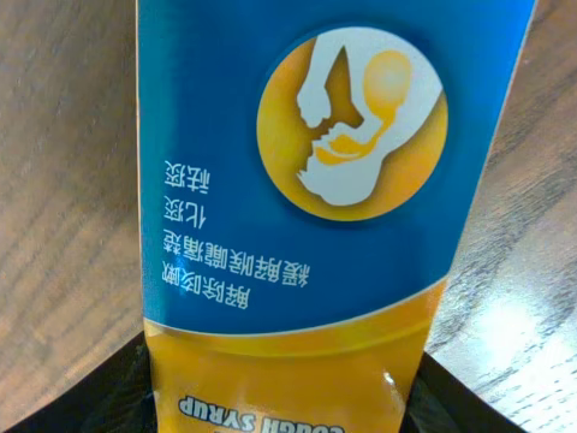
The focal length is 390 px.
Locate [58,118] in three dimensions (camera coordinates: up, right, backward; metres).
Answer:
(0.028, -0.065, -0.106)

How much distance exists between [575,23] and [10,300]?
17.8 cm

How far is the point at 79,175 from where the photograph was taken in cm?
11.1

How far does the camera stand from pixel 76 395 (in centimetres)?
6.0

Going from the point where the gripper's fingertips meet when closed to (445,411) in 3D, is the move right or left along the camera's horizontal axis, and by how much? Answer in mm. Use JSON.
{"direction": "right", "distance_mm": 29}

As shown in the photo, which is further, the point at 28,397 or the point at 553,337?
the point at 28,397

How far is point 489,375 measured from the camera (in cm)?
11.6

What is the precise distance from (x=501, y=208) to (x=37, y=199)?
13.1cm

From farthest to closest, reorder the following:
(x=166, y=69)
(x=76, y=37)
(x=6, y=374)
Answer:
(x=6, y=374) → (x=76, y=37) → (x=166, y=69)

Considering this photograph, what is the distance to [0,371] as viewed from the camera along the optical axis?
142mm

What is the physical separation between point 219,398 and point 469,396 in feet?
0.137

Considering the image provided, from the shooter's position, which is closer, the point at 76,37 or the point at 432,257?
the point at 432,257

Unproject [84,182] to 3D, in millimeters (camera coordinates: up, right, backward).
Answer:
(10, -60, -112)

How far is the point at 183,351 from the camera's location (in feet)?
0.222

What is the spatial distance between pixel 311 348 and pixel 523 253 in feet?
0.229

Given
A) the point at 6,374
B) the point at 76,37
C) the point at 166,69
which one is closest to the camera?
the point at 166,69

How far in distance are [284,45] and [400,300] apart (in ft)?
0.140

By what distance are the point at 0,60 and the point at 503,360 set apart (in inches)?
6.47

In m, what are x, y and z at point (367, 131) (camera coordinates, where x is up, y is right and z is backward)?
(0.012, 0.011, -0.057)

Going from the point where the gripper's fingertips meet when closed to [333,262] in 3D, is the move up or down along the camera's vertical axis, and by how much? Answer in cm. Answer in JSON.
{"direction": "up", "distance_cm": 2.7}

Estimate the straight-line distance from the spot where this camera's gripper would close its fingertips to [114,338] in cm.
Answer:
6.5

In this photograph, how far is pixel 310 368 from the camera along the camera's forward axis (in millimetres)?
65

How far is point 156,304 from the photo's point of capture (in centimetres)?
6.7

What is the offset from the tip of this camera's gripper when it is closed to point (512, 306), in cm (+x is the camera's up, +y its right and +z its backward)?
(1.0, 6.5, -1.3)

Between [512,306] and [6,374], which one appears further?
[6,374]

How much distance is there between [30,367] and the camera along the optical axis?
140 millimetres

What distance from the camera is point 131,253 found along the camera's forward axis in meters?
0.118
